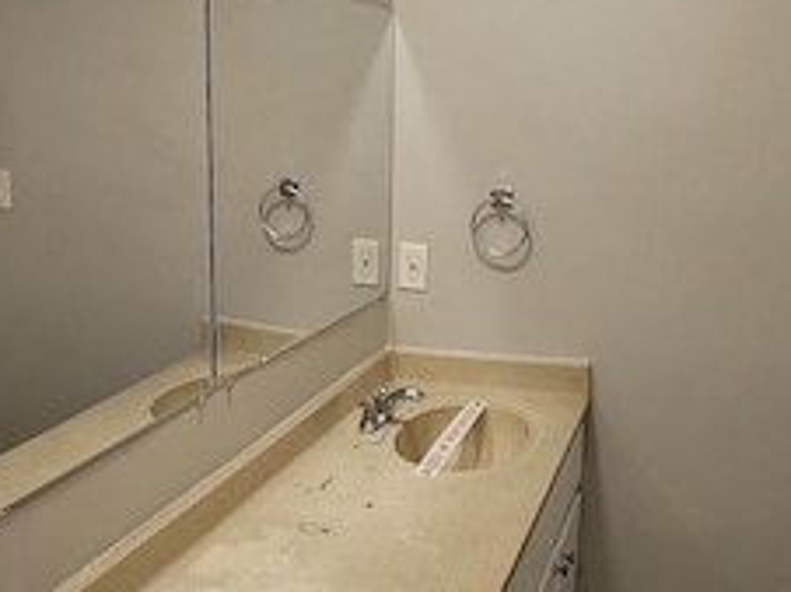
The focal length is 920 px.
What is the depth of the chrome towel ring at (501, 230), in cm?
228.5
